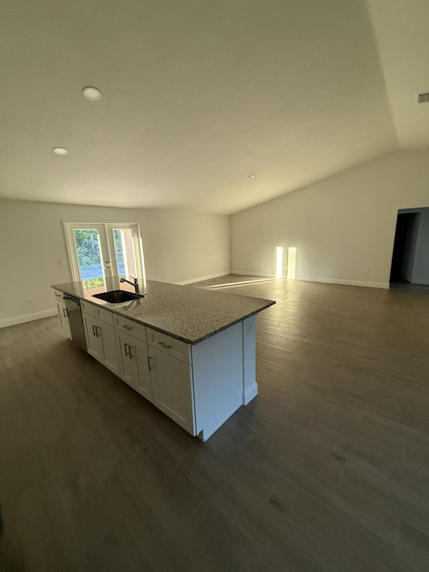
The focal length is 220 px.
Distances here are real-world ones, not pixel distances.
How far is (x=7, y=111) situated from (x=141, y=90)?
1.27m

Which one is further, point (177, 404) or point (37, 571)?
point (177, 404)

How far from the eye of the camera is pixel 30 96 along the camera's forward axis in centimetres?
203

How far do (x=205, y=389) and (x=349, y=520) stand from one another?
0.98m

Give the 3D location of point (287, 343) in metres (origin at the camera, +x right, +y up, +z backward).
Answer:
(0.98, -0.78, -3.03)

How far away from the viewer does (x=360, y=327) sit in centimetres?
347

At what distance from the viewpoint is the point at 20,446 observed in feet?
5.45

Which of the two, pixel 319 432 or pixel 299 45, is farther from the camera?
pixel 299 45

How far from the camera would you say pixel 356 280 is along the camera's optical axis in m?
6.13

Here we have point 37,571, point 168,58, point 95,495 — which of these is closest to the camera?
point 37,571

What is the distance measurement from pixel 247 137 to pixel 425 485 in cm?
409

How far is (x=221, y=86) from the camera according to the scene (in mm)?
2369

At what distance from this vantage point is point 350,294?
17.4ft

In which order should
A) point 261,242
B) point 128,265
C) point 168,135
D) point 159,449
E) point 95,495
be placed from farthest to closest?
point 261,242 > point 128,265 > point 168,135 > point 159,449 > point 95,495

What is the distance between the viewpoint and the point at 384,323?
3.58 meters

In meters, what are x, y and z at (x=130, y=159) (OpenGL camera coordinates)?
(-1.26, 1.89, -3.36)

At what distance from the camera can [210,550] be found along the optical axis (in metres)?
1.06

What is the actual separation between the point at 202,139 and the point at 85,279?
12.4 feet

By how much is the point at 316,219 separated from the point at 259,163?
300cm

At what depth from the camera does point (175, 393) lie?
1595 mm

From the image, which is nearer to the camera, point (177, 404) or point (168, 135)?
point (177, 404)

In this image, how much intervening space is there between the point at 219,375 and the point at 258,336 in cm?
175

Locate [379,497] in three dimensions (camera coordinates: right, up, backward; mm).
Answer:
(919, -1178, -1247)
